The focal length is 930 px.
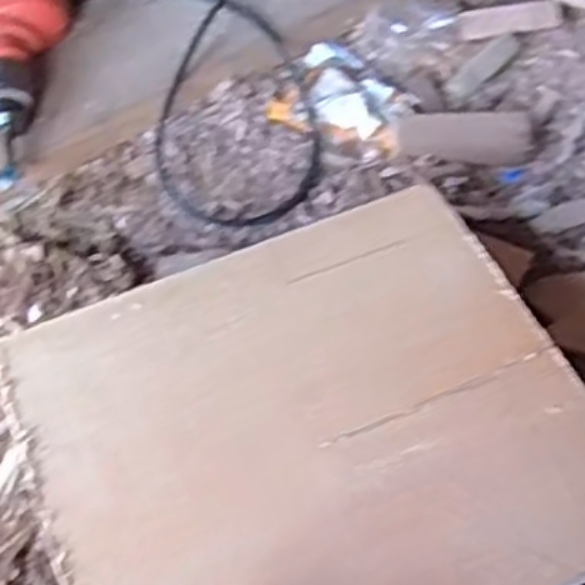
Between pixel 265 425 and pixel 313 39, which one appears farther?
pixel 313 39

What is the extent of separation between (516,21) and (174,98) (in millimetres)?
316

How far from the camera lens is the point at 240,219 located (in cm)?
75.1

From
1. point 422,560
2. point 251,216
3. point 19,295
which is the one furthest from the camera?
point 251,216

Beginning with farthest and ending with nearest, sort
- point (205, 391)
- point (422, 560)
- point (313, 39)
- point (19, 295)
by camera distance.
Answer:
point (313, 39), point (19, 295), point (205, 391), point (422, 560)

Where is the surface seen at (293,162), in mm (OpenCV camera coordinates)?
(1, -108, 772)

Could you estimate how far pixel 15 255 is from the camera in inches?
27.59

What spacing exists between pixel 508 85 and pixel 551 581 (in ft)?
1.594

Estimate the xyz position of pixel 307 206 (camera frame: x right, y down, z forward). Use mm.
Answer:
(12, -70, 759)

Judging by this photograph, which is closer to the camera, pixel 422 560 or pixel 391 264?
pixel 422 560

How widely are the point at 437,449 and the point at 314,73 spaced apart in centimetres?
40.2

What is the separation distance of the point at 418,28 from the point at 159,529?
0.531 meters

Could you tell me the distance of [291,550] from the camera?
500 mm

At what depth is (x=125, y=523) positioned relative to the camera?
0.512 meters

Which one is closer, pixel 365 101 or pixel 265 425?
pixel 265 425

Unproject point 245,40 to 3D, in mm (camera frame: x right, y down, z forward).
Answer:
(-41, -217, 805)

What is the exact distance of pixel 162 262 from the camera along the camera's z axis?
0.728 meters

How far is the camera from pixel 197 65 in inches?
31.26

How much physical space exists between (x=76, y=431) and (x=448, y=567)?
227mm

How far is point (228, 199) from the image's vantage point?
75.6 centimetres

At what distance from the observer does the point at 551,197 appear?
0.742 metres

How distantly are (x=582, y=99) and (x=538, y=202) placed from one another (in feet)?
0.488

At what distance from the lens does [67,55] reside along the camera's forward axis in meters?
0.793
